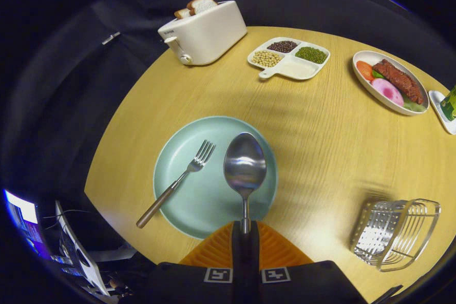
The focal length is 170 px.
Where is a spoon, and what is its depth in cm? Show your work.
Location: (245, 167)
Edge pixels: (231, 187), (265, 176)
Span in pixels = √((265 − 231)² + (187 − 176)²) = 36 px
Physical span ≈ 3.5 cm
Depth = focal length × physical span ÷ span in pixels = 170 × 3.5 ÷ 36 = 16.5 cm
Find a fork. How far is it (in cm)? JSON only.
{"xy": [176, 182], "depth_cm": 25.0}
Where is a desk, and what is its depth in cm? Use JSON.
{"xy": [325, 136], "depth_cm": 24.0}
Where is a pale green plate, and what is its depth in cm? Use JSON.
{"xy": [182, 210], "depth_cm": 24.8}
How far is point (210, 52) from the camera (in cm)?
31.0
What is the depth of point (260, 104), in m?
0.282
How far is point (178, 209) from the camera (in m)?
0.249
